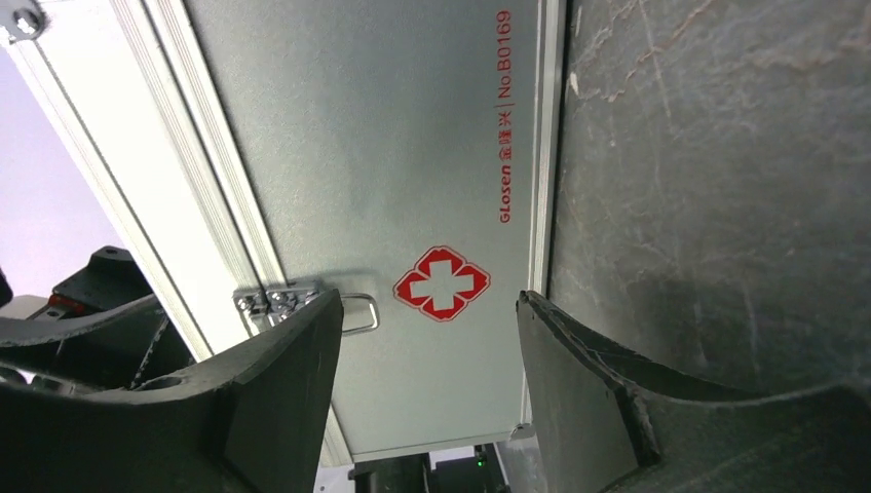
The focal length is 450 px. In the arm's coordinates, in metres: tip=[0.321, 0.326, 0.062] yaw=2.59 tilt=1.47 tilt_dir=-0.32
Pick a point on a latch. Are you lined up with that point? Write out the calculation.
Latch: pixel (270, 305)
Where the gripper would land if lowered straight down: (584, 281)
Error right in the picture ≈ -0.014 m
Error up in the picture ≈ -0.029 m
Picture right, in the arm's axes = (cos(yaw), sin(yaw)) = (cos(2.59), sin(2.59)) = (-0.852, 0.524)
Picture up, in the arm's axes = (-sin(yaw), cos(yaw)) = (-0.524, -0.852)
Move = error right × picture right + error up × picture up = -0.014 × (-0.852, 0.524) + (-0.029) × (-0.524, -0.852) = (0.027, 0.017) m
New position = tip + move = (0.321, 0.326) + (0.027, 0.017) = (0.348, 0.343) m
Distance to move = √(0.027² + 0.017²) = 0.032 m
Lined up (within 0.02 m)? 0.032 ≥ 0.02, so no
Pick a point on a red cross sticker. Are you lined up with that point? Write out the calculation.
Red cross sticker: pixel (446, 281)
Where the gripper would land if lowered straight down: (584, 281)
Error right in the picture ≈ -0.016 m
Error up in the picture ≈ -0.029 m
Picture right, in the arm's axes = (cos(yaw), sin(yaw)) = (cos(2.59), sin(2.59)) = (-0.852, 0.524)
Picture up, in the arm's axes = (-sin(yaw), cos(yaw)) = (-0.524, -0.852)
Move = error right × picture right + error up × picture up = -0.016 × (-0.852, 0.524) + (-0.029) × (-0.524, -0.852) = (0.029, 0.016) m
New position = tip + move = (0.321, 0.326) + (0.029, 0.016) = (0.350, 0.342) m
Distance to move = √(0.029² + 0.016²) = 0.033 m
Lined up (within 0.02 m)? 0.033 ≥ 0.02, so no
